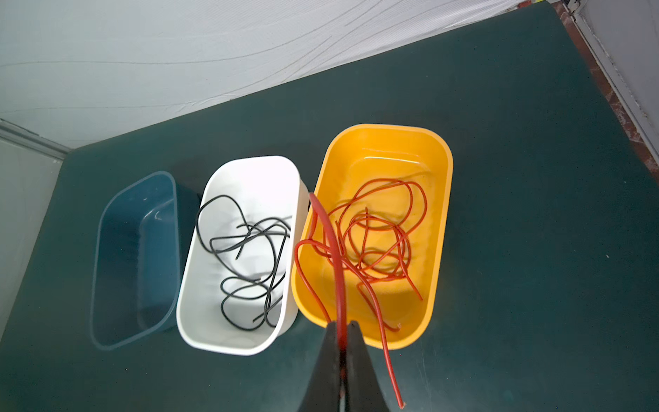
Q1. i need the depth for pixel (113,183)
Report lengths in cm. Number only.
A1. 57.1

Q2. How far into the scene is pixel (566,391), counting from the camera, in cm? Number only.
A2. 22.9

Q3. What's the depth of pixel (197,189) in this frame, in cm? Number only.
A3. 48.2

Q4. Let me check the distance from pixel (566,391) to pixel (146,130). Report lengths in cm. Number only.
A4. 84.8

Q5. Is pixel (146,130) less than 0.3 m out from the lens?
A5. No

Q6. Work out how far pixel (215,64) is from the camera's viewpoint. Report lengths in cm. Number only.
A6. 47.2

